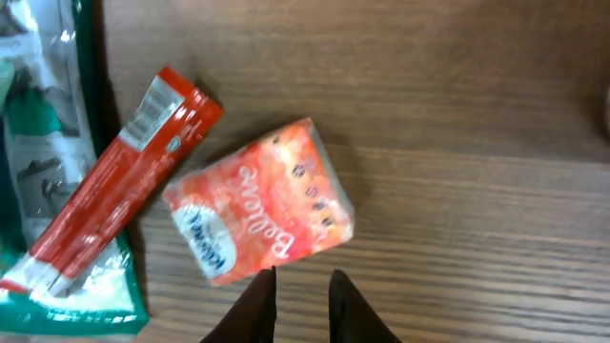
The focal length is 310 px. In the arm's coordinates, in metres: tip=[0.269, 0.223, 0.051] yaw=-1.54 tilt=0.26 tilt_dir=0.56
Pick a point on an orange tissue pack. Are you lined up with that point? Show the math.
Orange tissue pack: pixel (262, 201)
Going straight down, the gripper lands at: (312, 242)
Offset right in the picture ~ -0.021 m
Offset up in the picture ~ 0.016 m
Picture right, in the arm's axes = (cos(yaw), sin(yaw)) = (cos(-1.54), sin(-1.54)) = (0.031, -1.000)
Picture up, in the arm's axes = (-sin(yaw), cos(yaw)) = (1.000, 0.031)
Move = offset right * picture right + offset up * picture up = -0.021 * (0.031, -1.000) + 0.016 * (1.000, 0.031) = (0.015, 0.021) m
Goal = tip + move = (0.269, 0.223) + (0.015, 0.021) = (0.284, 0.244) m
Distance to move = sqrt(0.015**2 + 0.021**2) = 0.026 m
Lined up (within 0.02 m)? 0.026 >= 0.02, so no
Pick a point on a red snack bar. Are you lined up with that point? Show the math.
Red snack bar: pixel (125, 181)
Going straight down, the gripper lands at: (312, 242)
Offset right in the picture ~ -0.093 m
Offset up in the picture ~ 0.018 m
Picture right, in the arm's axes = (cos(yaw), sin(yaw)) = (cos(-1.54), sin(-1.54)) = (0.031, -1.000)
Picture up, in the arm's axes = (-sin(yaw), cos(yaw)) = (1.000, 0.031)
Move = offset right * picture right + offset up * picture up = -0.093 * (0.031, -1.000) + 0.018 * (1.000, 0.031) = (0.015, 0.094) m
Goal = tip + move = (0.269, 0.223) + (0.015, 0.094) = (0.284, 0.317) m
Distance to move = sqrt(0.015**2 + 0.094**2) = 0.095 m
Lined up (within 0.02 m)? 0.095 >= 0.02, so no
